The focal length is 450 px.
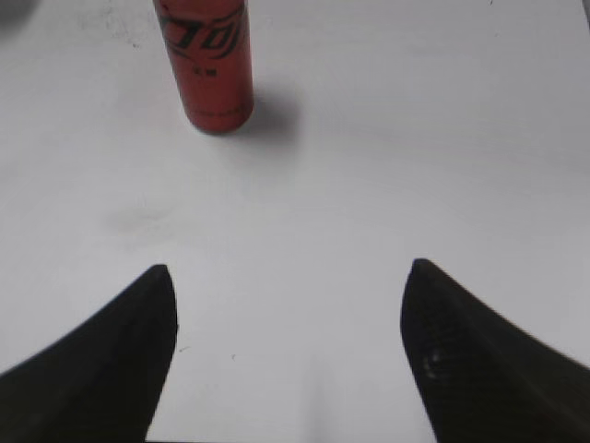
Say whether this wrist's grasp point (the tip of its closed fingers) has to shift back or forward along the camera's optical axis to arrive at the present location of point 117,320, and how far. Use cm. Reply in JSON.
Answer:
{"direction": "back", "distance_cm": 3.2}

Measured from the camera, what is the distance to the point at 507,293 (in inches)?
13.82

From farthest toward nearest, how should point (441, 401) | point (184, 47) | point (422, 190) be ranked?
point (422, 190) → point (184, 47) → point (441, 401)

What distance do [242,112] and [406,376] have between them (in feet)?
0.808

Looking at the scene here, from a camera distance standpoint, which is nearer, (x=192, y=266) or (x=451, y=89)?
(x=192, y=266)

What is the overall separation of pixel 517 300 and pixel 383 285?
0.335 feet

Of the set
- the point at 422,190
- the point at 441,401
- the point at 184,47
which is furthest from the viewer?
the point at 422,190

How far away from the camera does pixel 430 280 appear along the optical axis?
0.105 metres

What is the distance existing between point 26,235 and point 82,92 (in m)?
0.139

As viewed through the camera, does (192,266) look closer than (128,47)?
Yes

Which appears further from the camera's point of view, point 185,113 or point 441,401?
point 185,113

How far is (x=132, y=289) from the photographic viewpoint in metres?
0.102

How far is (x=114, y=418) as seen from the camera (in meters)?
0.082

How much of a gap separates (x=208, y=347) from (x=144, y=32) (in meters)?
0.306

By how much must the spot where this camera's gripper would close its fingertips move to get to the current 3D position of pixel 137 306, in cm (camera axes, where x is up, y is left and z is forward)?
(0.4, 3.2, -2.7)

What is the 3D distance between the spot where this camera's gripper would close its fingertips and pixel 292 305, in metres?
0.227

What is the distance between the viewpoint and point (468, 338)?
84 millimetres

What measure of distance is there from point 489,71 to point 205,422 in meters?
0.398

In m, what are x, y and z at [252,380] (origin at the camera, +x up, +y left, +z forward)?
(-0.123, 0.032, 0.319)

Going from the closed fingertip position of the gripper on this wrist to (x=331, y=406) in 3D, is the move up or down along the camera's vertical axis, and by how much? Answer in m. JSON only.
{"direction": "down", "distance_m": 0.113}

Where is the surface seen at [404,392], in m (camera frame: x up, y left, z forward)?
(-0.131, -0.075, 0.318)

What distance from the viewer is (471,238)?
369 mm

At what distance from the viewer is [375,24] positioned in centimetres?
46.4

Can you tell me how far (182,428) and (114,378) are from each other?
252 millimetres

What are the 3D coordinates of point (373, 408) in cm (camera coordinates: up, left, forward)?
(-14.0, -5.3, 31.3)

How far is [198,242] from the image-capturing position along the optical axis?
36.0cm

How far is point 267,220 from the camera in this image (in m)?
0.370
